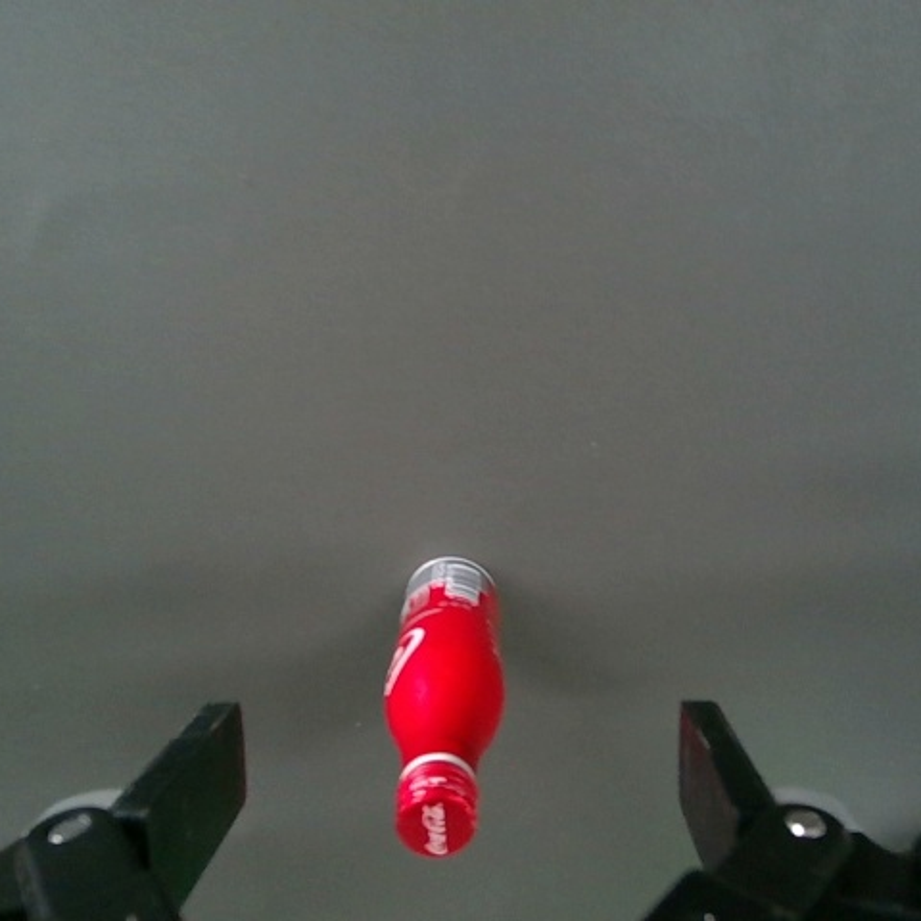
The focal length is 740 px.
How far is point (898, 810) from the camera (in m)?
0.474
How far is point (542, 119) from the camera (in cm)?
36.3
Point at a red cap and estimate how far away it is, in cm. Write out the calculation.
Pixel: (438, 787)
Edges: (437, 755), (437, 856)
Size in pixels = 856 - 755 = 101 px
True size ~ 3.3 cm
Distance = focal length * true size / size in pixels = 740 * 3.3 / 101 = 24.2 cm
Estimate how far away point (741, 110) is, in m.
0.368
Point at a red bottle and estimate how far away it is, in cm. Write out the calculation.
Pixel: (446, 680)
Edges: (385, 711), (500, 703)
Size in pixels = sqrt((500 - 385)**2 + (711 - 703)**2) = 115 px
True size ~ 4.7 cm
Distance = focal length * true size / size in pixels = 740 * 4.7 / 115 = 30.2 cm
